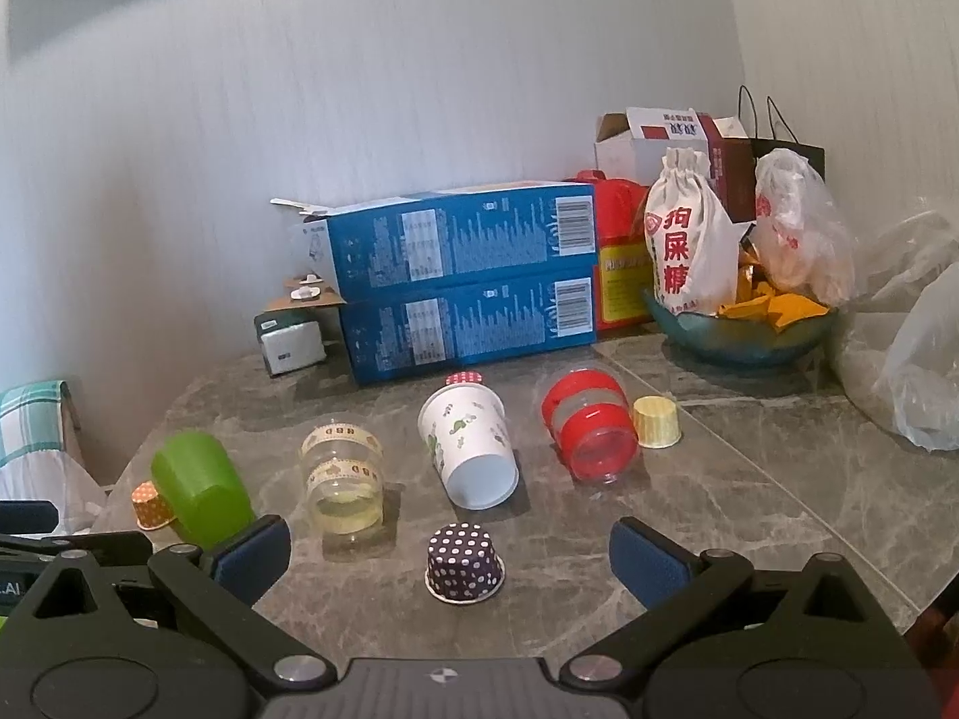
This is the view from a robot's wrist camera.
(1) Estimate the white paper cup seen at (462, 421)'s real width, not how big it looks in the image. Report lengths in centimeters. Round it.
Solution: 6
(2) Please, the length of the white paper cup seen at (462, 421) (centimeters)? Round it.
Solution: 10
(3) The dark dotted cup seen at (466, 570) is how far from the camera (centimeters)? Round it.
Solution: 28
